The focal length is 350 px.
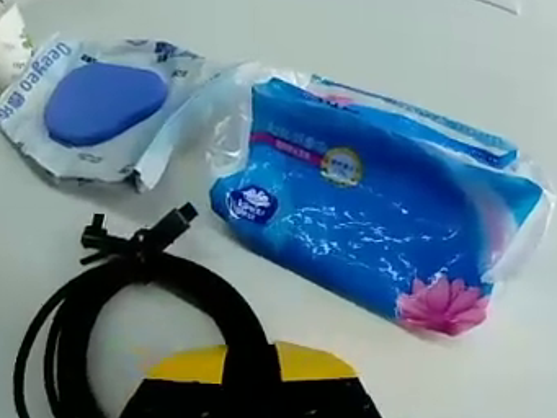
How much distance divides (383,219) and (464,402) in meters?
0.086

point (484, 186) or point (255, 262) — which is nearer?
point (484, 186)

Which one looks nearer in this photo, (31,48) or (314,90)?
(314,90)

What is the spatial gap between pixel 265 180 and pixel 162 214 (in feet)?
0.180

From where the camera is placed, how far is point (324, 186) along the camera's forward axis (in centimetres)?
14.9

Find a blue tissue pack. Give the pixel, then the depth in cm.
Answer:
(381,209), 14.1 cm

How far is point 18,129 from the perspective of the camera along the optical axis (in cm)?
20.4

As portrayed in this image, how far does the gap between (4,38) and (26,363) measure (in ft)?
0.825

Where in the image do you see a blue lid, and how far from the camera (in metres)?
(98, 106), 0.198 metres

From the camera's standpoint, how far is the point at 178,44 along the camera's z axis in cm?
24.3

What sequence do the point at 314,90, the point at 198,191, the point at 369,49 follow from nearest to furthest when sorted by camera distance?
the point at 198,191 < the point at 314,90 < the point at 369,49

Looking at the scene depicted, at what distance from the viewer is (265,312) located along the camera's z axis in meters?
0.137

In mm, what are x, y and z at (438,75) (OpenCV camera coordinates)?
(106, -84, 196)

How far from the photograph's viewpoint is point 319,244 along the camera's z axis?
140mm

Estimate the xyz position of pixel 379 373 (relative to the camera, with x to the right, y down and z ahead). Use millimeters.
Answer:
(40, 63, 119)

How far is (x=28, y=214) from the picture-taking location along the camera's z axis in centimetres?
17.4

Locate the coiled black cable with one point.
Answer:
(131,319)

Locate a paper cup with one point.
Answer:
(5,51)

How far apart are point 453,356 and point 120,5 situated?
1.392ft

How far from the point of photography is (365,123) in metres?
0.137

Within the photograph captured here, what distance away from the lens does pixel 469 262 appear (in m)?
0.123
